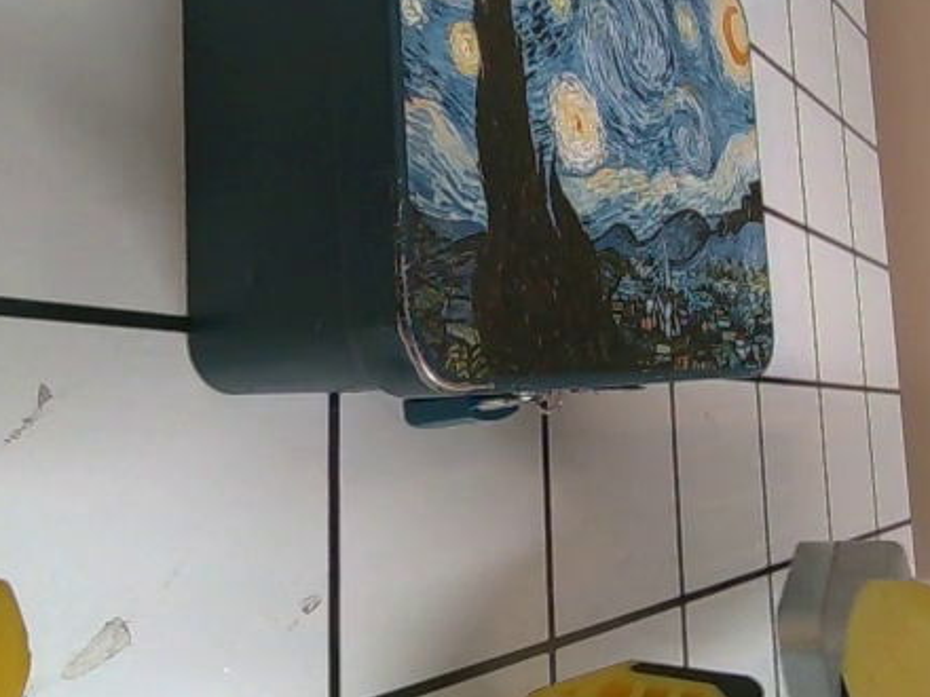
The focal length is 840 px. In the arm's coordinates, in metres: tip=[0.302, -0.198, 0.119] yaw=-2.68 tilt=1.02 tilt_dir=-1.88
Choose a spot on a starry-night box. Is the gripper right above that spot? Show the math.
Starry-night box: pixel (575, 121)
Spot straight below the gripper: (19, 558)
Offset right in the image ≈ 0.085 m
Offset up in the image ≈ 0.099 m
Image right, in the arm's axes = (cos(yaw), sin(yaw)) = (cos(-2.68), sin(-2.68)) = (-0.895, -0.445)
Image up, in the arm's axes = (-sin(yaw), cos(yaw)) = (0.445, -0.895)
Move = offset right × image right + offset up × image up = 0.085 × (-0.895, -0.445) + 0.099 × (0.445, -0.895) = (-0.032, -0.126) m
Target = tip + move = (0.302, -0.198) + (-0.032, -0.126) = (0.270, -0.324) m
Distance to move = √((-0.032)² + (-0.126)²) = 0.130 m
Lined up (within 0.02 m)? 0.130 ≥ 0.02, so no
